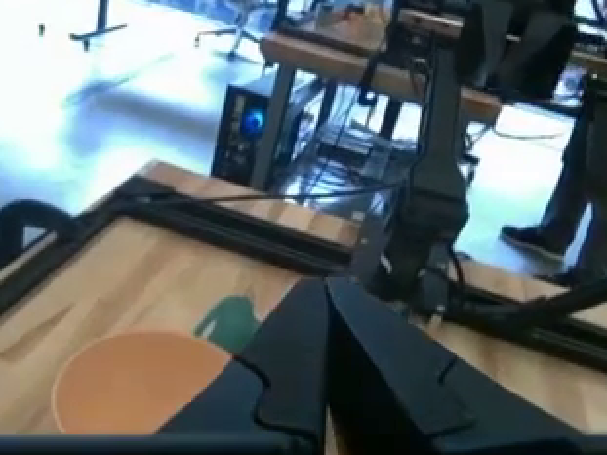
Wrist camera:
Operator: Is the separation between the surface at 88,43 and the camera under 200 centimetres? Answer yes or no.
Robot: no
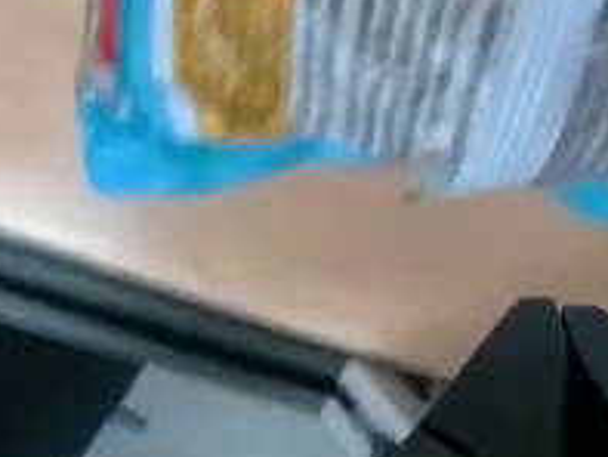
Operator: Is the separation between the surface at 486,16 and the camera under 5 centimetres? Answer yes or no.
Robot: no
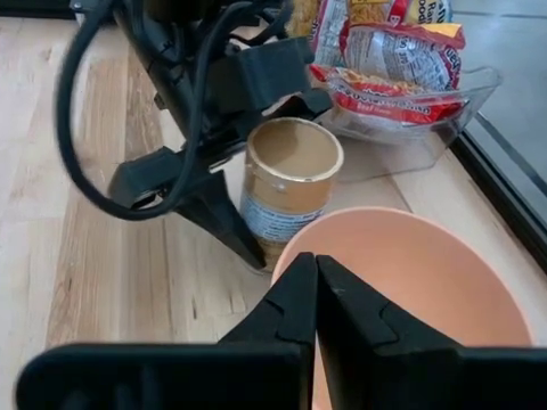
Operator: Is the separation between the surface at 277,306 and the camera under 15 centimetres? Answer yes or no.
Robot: yes
